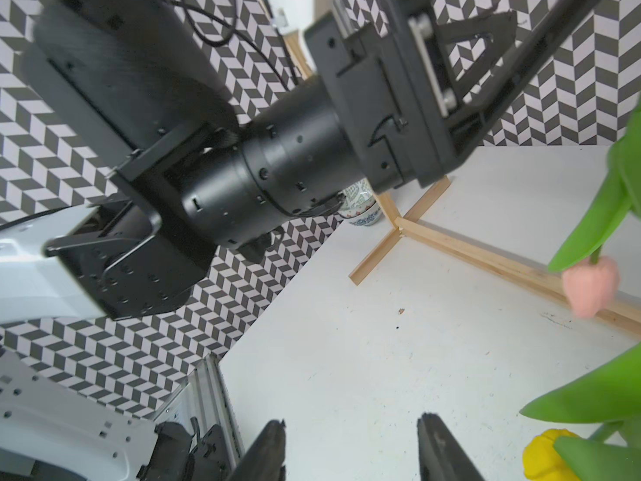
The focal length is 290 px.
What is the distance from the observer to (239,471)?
0.199ft

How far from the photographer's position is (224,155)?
0.530ft

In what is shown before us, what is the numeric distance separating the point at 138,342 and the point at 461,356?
63.5 cm

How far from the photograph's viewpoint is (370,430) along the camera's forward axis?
34.9 centimetres

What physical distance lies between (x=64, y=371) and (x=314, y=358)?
0.506 meters

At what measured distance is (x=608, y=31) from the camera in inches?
13.92

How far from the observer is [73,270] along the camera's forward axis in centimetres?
17.4

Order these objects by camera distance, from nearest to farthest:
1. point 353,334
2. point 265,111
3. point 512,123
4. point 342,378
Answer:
1. point 265,111
2. point 342,378
3. point 353,334
4. point 512,123

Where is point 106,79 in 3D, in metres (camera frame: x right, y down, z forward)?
(-0.095, -0.066, 0.138)

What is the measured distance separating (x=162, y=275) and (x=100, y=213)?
6.0 cm

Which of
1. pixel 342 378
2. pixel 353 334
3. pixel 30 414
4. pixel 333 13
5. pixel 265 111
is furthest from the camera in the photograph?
pixel 353 334

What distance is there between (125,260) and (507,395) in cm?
35.9

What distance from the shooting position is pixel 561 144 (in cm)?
47.6

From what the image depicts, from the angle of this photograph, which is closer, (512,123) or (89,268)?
(89,268)

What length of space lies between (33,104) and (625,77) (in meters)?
0.838

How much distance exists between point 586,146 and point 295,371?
1.887 feet

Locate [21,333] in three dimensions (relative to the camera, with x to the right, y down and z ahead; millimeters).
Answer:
(-535, 156, 535)

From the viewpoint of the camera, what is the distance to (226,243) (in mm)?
182

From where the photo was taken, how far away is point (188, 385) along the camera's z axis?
643mm

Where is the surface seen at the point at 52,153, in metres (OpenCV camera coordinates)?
(-0.441, -0.131, 0.510)

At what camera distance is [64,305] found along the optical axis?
0.605ft

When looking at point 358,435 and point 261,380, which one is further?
point 261,380
